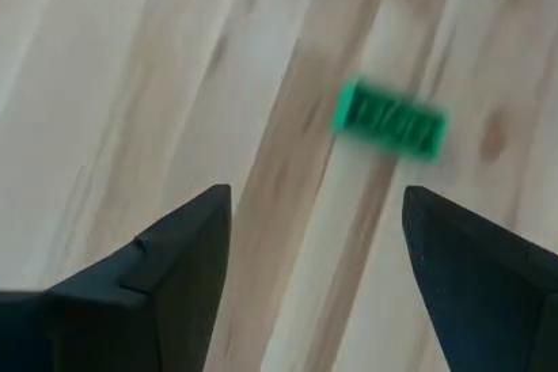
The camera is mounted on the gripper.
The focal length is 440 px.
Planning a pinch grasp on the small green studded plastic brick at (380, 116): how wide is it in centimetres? 3 cm
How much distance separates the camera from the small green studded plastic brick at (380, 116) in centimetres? Roughly 26 cm.
